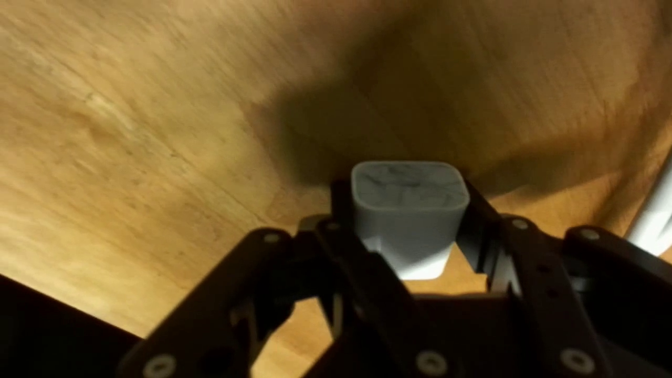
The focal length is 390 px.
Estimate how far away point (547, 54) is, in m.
0.123
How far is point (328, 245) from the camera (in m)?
0.109
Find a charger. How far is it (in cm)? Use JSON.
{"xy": [411, 237], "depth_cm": 14.1}
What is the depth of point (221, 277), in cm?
9.8
